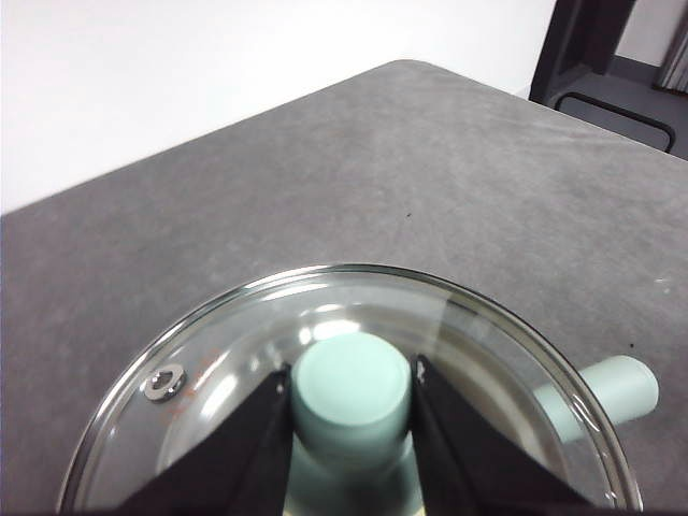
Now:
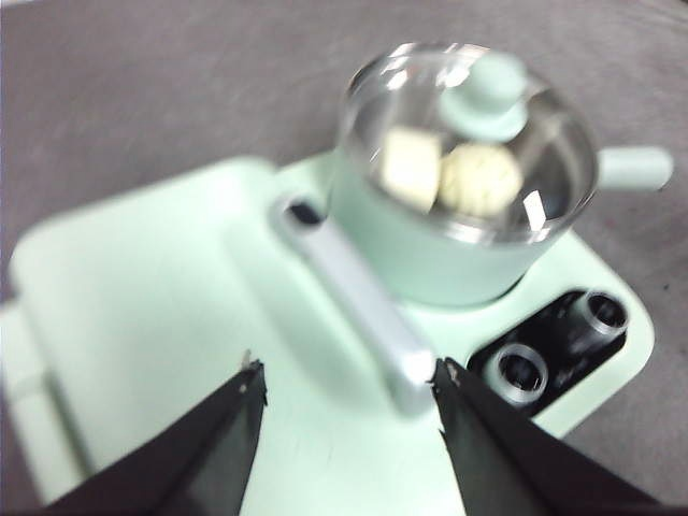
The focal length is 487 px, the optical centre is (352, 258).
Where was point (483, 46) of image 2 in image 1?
[385, 215]
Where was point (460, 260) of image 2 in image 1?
out of view
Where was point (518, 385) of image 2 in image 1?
out of view
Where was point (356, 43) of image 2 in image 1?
[241, 246]
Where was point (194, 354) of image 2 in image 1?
out of view
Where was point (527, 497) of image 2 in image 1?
on the gripper
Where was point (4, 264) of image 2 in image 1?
out of view
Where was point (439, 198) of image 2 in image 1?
out of view
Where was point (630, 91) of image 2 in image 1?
[555, 228]
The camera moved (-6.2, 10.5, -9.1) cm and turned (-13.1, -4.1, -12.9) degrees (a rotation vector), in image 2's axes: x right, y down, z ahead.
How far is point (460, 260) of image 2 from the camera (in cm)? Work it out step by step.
In image 1: out of view, so can't triangulate
Estimated depth ≈ 27.2 cm
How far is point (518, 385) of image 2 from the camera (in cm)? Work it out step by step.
In image 1: out of view, so can't triangulate
Estimated depth ≈ 28.4 cm
